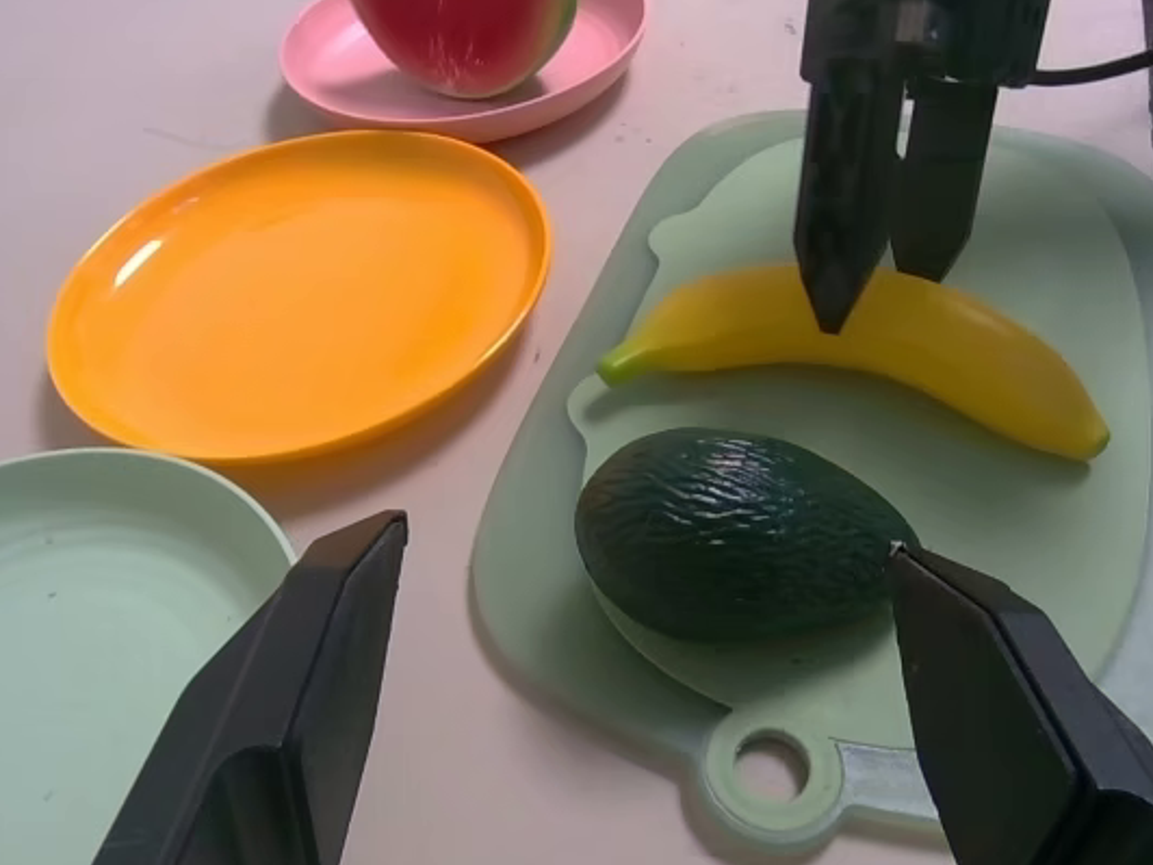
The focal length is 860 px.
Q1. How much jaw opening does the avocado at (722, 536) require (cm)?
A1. Approx. 5.2 cm.

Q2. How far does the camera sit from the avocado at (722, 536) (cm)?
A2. Approx. 20.3 cm.

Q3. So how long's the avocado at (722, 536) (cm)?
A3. Approx. 8.7 cm.

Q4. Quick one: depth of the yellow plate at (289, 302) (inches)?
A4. Approx. 14.3 in.

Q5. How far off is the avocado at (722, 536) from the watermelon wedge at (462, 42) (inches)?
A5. Approx. 12.5 in.

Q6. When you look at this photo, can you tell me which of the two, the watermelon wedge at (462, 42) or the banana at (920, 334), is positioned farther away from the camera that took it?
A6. The watermelon wedge.

